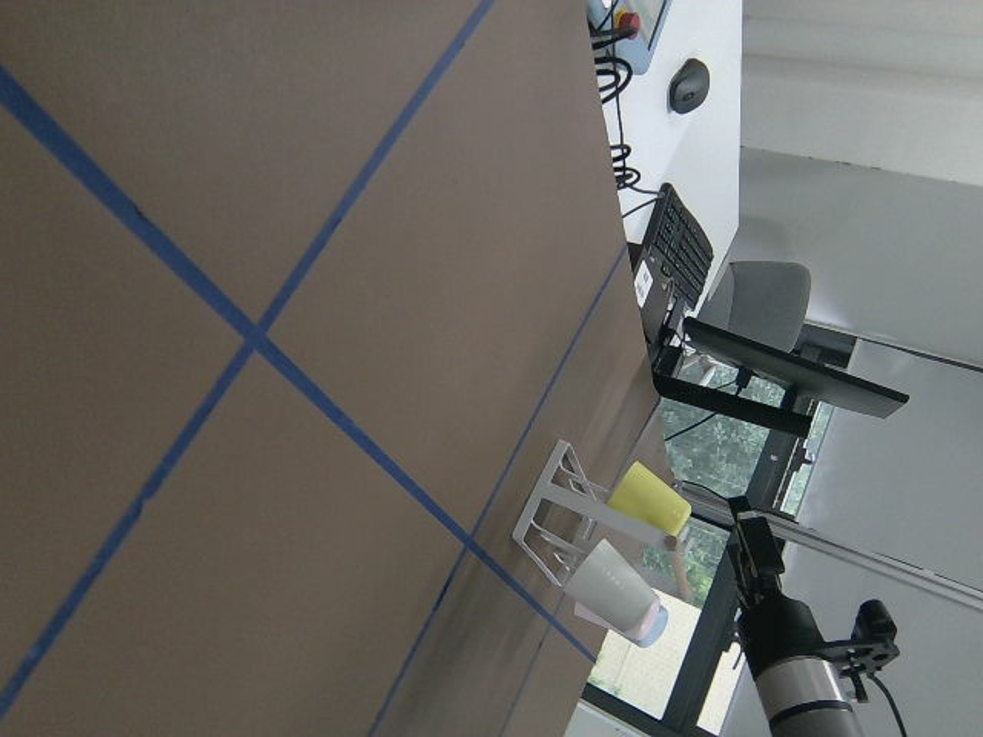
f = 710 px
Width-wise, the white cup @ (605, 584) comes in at 84 mm.
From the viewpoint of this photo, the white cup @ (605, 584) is 777 mm away.
